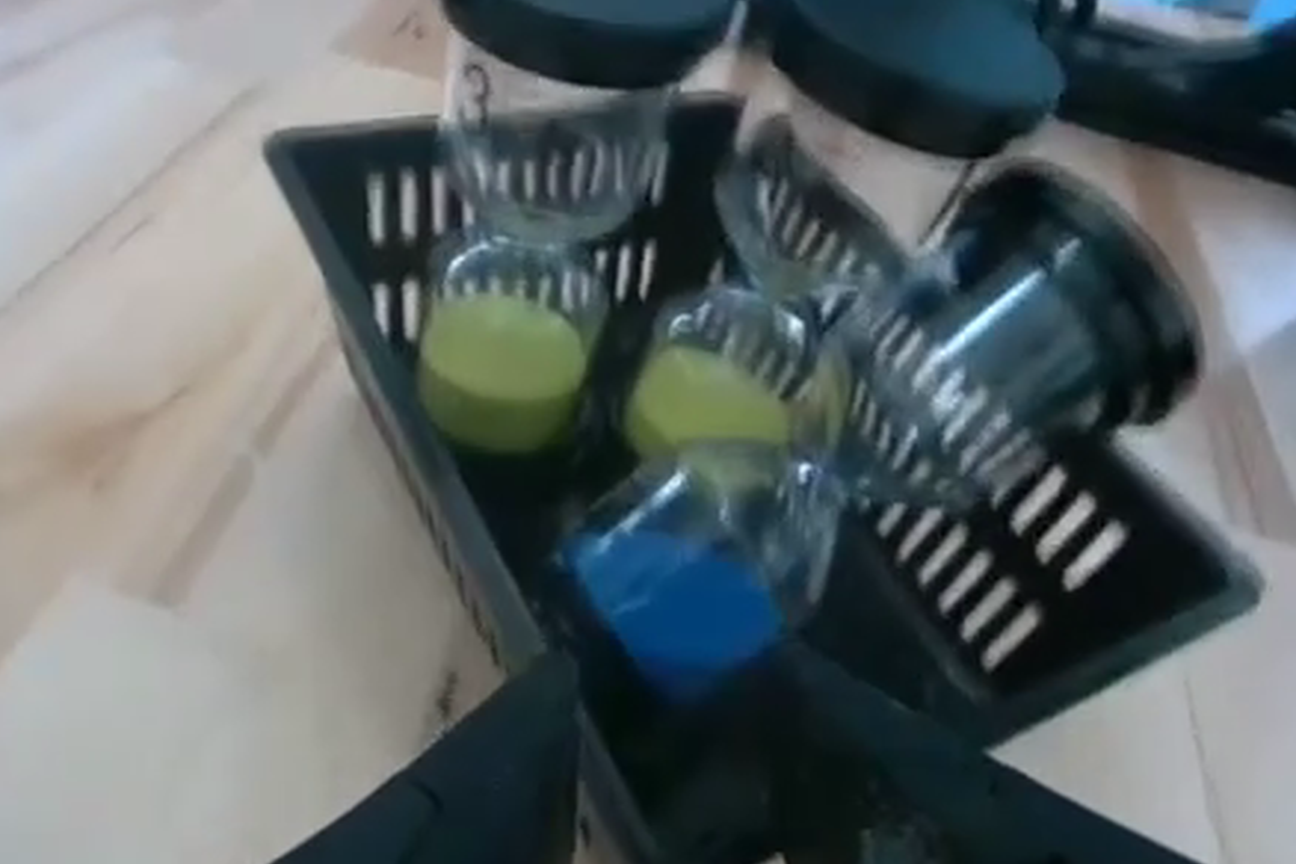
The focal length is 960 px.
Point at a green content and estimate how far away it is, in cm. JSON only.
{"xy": [504, 350], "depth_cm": 17.9}
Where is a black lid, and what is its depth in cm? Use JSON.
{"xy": [622, 34], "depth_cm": 13.1}
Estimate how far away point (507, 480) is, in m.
0.195
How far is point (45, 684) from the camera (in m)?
0.160
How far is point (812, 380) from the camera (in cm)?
16.0
